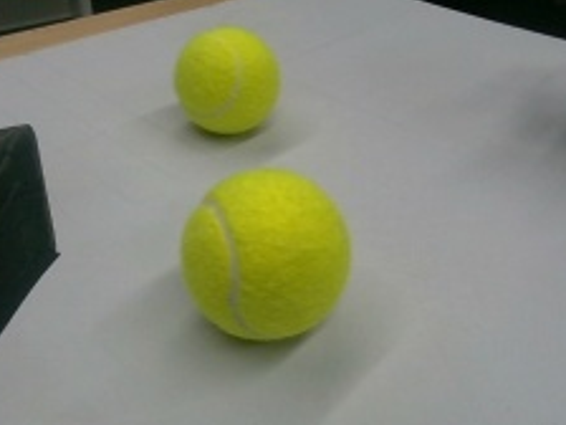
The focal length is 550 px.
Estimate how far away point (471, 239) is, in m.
0.287
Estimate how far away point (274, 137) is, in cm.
35.9
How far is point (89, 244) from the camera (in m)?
0.264
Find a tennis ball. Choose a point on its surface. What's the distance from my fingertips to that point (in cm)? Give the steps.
Where the fingertips would meet: at (320, 156), depth ≈ 10.8 cm
Tennis ball: at (264, 246), depth ≈ 18.9 cm
Ahead = object depth − fingertip depth = 18.9 − 10.8 = 8.1 cm
Right of the fingertips ≈ -1.6 cm
Down from the fingertips ≈ 2.7 cm
Distance = √(ahead² + right² + down²) = √(8.1² + (-1.6)² + 2.7²) = 8.7 cm
